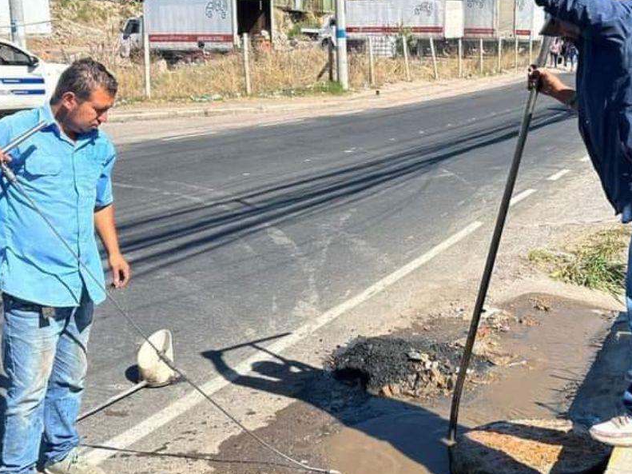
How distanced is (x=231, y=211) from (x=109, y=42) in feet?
120

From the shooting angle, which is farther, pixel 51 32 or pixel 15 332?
pixel 51 32

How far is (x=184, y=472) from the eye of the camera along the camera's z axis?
387cm

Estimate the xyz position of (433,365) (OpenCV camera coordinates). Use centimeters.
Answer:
(67, 73, 490)

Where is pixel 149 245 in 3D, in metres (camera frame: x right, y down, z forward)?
(-1.51, 0.08, 7.70)

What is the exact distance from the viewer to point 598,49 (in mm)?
3193

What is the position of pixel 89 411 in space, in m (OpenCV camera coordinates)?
(-1.19, 0.91, 4.46)

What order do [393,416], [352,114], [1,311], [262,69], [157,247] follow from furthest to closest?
[262,69]
[352,114]
[157,247]
[1,311]
[393,416]

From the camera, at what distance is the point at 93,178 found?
11.6 ft

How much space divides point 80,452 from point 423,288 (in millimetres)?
3316

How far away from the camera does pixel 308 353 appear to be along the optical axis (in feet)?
17.4

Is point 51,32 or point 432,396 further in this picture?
point 51,32

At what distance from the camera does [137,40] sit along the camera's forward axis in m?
38.4

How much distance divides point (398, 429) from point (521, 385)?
93 centimetres

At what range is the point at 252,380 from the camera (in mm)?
4928

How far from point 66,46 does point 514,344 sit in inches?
1517

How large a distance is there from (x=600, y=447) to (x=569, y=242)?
174 inches

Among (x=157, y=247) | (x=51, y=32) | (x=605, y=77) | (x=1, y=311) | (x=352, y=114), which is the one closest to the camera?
(x=605, y=77)

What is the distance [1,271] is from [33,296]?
164 millimetres

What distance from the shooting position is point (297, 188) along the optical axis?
10550 mm

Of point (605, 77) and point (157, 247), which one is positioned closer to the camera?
point (605, 77)

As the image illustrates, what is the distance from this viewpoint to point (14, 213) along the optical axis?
132 inches

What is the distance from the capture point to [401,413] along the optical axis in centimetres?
453
